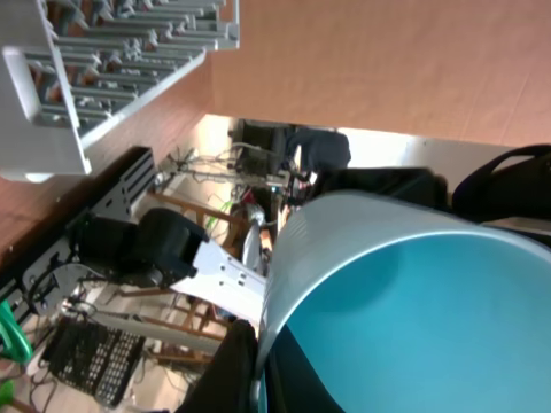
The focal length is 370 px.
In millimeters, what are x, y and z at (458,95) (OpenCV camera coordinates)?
(388, -236, 813)

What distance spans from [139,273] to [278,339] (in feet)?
1.17

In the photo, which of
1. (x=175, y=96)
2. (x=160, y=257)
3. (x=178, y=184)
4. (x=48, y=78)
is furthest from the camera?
(x=178, y=184)

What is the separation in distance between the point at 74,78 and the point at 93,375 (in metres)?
1.72

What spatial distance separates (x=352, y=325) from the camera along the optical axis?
141mm

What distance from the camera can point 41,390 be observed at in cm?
160.6

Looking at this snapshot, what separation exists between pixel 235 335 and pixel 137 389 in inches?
111.52

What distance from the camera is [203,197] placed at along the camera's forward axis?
10.472ft

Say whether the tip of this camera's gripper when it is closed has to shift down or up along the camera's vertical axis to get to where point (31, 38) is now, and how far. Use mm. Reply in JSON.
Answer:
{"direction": "up", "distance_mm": 156}

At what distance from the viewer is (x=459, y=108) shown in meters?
0.82

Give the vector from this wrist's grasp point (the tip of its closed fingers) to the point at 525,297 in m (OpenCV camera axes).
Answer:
(0.074, -0.009, 0.009)

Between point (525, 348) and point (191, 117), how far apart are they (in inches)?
30.12

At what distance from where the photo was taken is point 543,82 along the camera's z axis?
0.78 metres

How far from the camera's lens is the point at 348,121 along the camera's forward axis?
87.4 cm

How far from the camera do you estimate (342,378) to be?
0.13 metres

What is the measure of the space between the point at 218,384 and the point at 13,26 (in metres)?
0.31

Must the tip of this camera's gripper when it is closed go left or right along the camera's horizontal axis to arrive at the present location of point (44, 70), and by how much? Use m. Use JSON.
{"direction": "left", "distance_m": 0.179}

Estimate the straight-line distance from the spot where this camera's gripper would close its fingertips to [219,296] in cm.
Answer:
36.2

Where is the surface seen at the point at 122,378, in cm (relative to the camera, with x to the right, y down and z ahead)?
(-74.9, 83.7, 176.5)

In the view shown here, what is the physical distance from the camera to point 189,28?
0.65 meters

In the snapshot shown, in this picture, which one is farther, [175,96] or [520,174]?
[175,96]

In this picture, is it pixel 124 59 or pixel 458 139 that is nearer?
pixel 124 59

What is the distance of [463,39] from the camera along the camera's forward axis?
0.76 meters

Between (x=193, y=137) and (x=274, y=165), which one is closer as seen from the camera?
(x=193, y=137)

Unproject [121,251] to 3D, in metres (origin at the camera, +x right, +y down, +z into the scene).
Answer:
(-0.178, 0.052, 0.419)

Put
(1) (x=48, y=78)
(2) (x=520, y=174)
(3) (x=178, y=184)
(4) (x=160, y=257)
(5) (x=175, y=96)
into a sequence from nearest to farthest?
(2) (x=520, y=174), (1) (x=48, y=78), (4) (x=160, y=257), (5) (x=175, y=96), (3) (x=178, y=184)

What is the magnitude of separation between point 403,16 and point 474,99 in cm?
23.2
